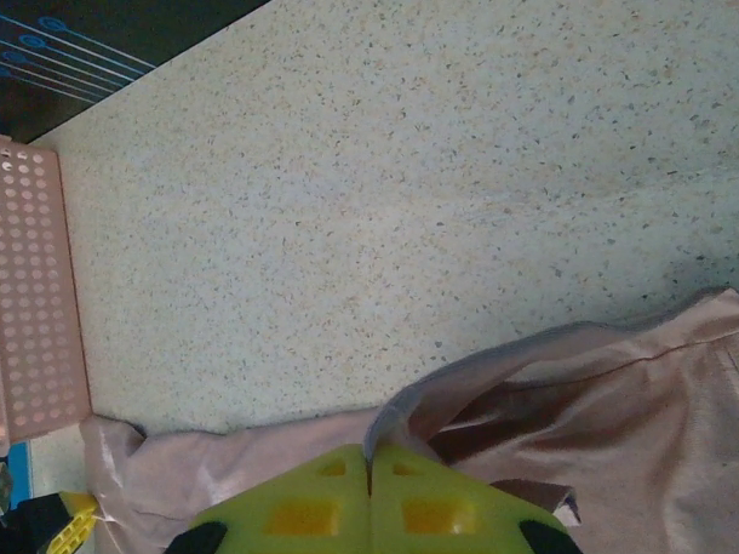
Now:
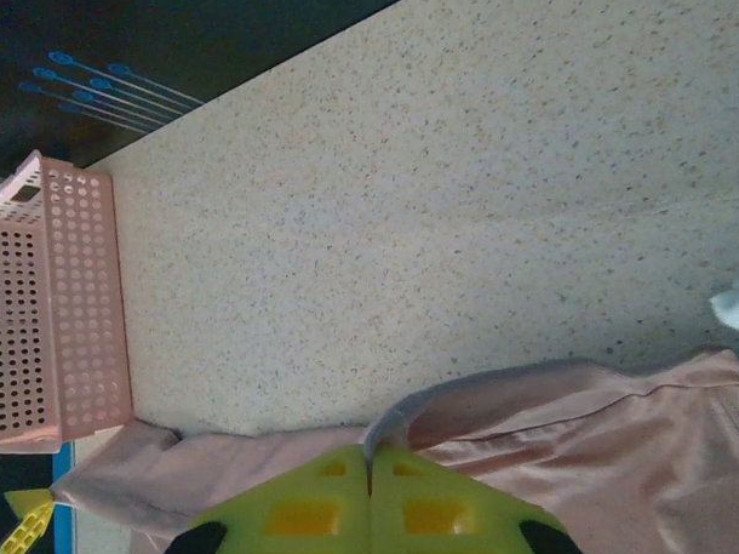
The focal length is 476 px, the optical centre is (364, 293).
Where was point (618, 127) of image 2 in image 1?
[620, 78]
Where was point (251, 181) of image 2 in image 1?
[210, 152]
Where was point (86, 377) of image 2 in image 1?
[36, 373]
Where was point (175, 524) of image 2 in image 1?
[138, 528]
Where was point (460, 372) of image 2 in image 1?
[446, 357]
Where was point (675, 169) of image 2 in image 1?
[685, 123]
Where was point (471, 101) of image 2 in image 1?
[453, 54]
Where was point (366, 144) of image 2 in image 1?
[336, 107]
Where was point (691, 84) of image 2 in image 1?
[704, 24]
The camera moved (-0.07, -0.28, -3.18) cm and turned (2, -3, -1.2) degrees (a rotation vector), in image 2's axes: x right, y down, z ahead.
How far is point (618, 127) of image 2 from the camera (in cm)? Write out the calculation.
In image 1: (620, 78)
Lens distortion: small
Corrected for the turn = (620, 78) rotated by (-2, 3, 1.2) degrees = (653, 97)
Parallax in x = 653 - 618 = 35 px
Pixels from centre = 653 - 364 = 289 px
Depth = (focal length * move right - pixels from centre * move ahead) / parallax = (476 * (-0.07) - 289 * (-3.18)) / 35 = (-33.32 - (-919.02)) / 35 = 885.7 / 35 = 25.3 cm
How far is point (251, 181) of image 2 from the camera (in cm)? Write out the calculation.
In image 1: (210, 152)
Lens distortion: small
Corrected for the turn = (210, 152) rotated by (-2, 3, 1.2) degrees = (241, 169)
Parallax in y = 169 - 181 = -12 px
Pixels from centre = 169 - 293 = -124 px
Depth = (focal length * move down - pixels from centre * move ahead) / parallax = (476 * (-0.28) - (-124) * (-3.18)) / (-12) = (-133.28 - 394.32) / (-12) = -527.6 / (-12) = 44.0 cm
